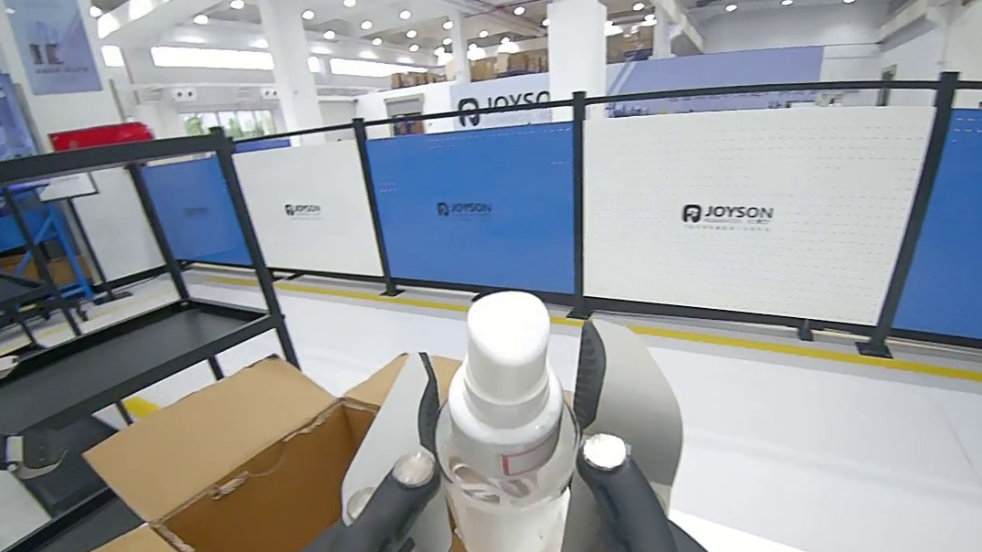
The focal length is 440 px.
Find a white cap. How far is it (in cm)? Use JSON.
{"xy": [505, 372], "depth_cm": 8.5}
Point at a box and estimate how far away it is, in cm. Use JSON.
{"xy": [229, 476], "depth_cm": 42.9}
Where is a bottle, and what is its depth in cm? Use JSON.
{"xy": [505, 439], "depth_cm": 9.4}
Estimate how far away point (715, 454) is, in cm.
145.3
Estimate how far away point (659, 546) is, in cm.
6.7
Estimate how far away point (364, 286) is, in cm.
313.9
